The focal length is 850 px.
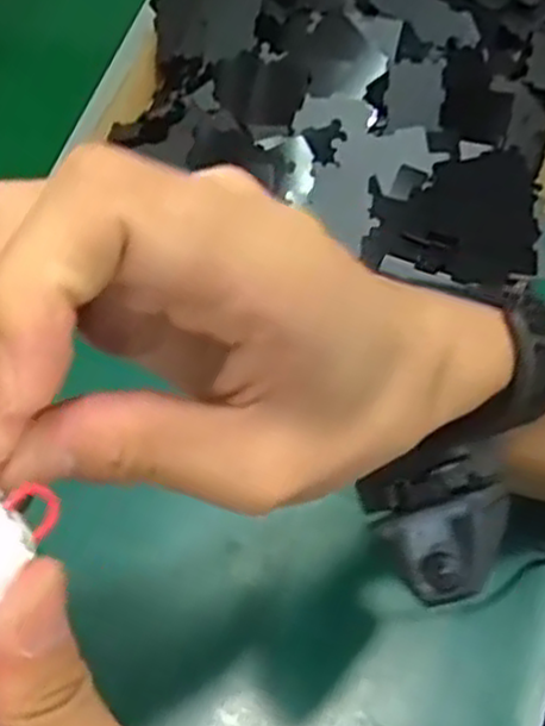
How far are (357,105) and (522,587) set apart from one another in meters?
0.281

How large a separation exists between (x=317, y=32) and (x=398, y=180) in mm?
105

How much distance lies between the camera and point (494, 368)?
0.238 m

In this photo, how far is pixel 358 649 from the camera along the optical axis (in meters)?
0.398

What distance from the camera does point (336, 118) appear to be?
515 mm

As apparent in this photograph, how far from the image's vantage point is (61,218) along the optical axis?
129mm

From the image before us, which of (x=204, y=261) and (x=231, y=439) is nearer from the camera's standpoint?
(x=204, y=261)

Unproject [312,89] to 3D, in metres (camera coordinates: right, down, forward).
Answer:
(0.021, -0.157, 0.520)

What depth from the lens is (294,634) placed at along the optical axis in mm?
389

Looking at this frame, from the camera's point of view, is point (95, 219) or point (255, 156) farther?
point (255, 156)

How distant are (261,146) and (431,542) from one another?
0.314 m

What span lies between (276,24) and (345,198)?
0.122m

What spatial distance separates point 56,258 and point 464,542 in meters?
0.155

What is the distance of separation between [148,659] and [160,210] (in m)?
0.283

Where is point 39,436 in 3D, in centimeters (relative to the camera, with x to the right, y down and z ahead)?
(-4.4, 1.4, 15.6)

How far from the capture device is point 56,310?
5.15 inches

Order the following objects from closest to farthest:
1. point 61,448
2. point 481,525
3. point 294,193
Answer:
point 61,448, point 481,525, point 294,193

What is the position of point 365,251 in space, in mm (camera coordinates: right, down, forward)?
(50, -60, 494)

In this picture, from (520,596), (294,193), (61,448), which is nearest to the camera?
(61,448)

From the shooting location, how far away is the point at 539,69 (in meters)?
0.566

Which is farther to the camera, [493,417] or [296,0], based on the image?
[296,0]

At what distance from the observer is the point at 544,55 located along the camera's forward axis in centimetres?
57.4

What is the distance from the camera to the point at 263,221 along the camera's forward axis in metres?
0.146
